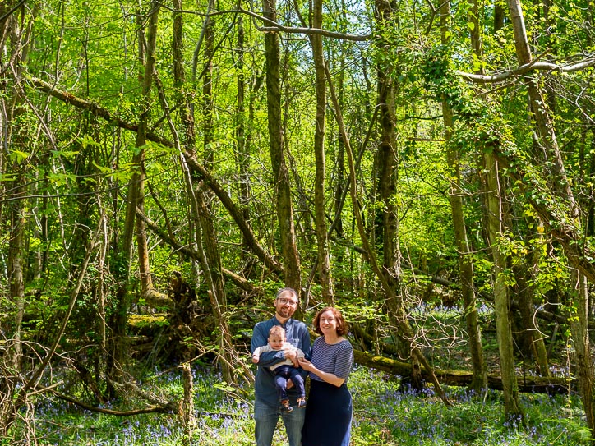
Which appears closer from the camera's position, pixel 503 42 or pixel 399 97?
pixel 503 42

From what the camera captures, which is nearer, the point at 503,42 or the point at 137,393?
the point at 503,42

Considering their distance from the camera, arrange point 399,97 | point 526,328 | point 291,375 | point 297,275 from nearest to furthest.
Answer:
1. point 291,375
2. point 297,275
3. point 526,328
4. point 399,97

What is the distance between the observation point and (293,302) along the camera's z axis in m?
6.86

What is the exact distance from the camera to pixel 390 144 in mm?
12478

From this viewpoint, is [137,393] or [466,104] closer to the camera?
[466,104]

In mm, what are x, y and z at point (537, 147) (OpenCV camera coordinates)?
(3327, -1052, 10587)

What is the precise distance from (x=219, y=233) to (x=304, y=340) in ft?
39.0

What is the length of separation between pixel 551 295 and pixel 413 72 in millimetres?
9270

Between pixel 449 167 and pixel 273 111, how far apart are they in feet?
10.2

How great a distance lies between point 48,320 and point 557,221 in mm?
6101

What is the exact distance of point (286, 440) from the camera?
9.13 m

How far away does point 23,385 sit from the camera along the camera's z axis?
521 cm

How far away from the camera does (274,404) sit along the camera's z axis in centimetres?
693

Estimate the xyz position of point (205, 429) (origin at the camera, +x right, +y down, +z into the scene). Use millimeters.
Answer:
(-1143, 2561, 9529)

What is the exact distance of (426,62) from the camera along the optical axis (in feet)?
25.1

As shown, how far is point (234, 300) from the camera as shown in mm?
15858

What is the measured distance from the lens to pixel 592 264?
7181mm

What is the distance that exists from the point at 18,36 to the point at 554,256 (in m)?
6.07

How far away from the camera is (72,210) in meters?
12.8

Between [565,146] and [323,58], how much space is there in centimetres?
487

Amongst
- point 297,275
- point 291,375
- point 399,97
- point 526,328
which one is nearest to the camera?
point 291,375

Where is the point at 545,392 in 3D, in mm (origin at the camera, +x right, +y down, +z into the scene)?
(4129, 2816, 12773)
